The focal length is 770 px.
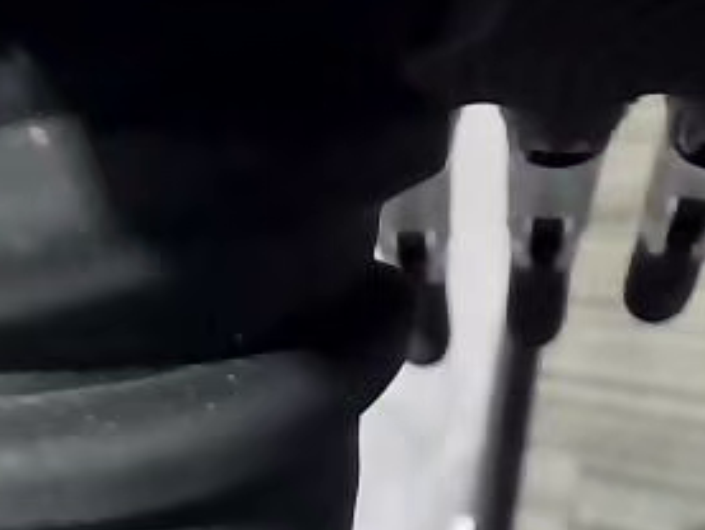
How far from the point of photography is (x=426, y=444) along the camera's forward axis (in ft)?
1.93

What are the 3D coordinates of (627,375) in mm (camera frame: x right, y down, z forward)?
(226, 88, 606)

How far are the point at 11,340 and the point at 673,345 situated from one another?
59.9cm

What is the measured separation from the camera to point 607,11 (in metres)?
0.07

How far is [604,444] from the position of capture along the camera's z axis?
60.8 cm

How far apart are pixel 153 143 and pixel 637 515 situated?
61.2 cm

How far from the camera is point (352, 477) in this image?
76mm

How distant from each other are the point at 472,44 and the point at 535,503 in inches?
24.93

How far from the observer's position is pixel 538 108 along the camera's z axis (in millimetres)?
86

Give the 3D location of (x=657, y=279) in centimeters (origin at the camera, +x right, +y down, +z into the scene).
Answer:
(5.9, 0.2, 14.5)

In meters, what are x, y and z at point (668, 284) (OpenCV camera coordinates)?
(0.061, 0.003, 0.145)

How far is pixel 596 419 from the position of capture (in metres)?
0.62

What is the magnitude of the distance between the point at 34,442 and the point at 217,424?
0.01 m

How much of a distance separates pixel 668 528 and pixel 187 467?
23.27 inches

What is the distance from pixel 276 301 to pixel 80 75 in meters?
0.02

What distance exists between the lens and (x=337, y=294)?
67 mm

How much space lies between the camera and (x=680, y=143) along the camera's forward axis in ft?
0.34

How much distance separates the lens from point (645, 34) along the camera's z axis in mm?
73
